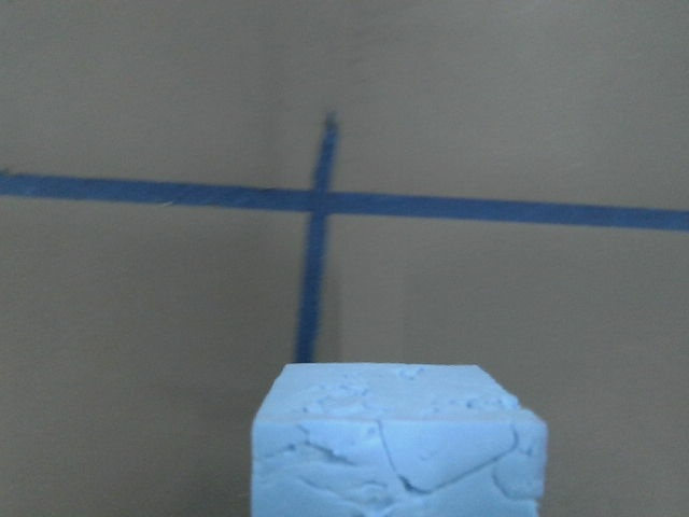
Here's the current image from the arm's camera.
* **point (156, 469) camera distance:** 216 millimeters.
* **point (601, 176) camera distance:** 241 millimeters.
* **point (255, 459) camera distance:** 108 millimeters.
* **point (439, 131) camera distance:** 236 millimeters.
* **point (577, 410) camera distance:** 232 millimeters.
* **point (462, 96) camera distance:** 238 millimeters.
